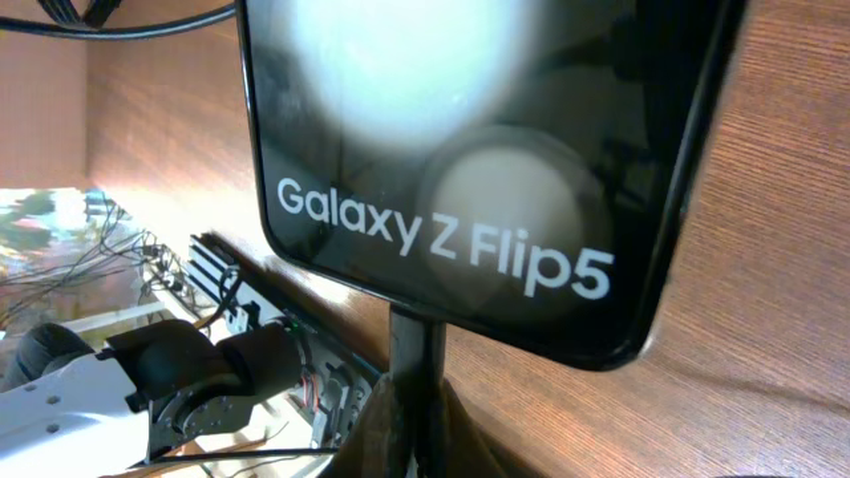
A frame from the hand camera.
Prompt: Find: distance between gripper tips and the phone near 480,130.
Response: Around 63mm.

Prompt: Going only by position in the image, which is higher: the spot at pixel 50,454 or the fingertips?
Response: The fingertips.

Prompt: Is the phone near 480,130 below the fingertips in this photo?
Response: No.

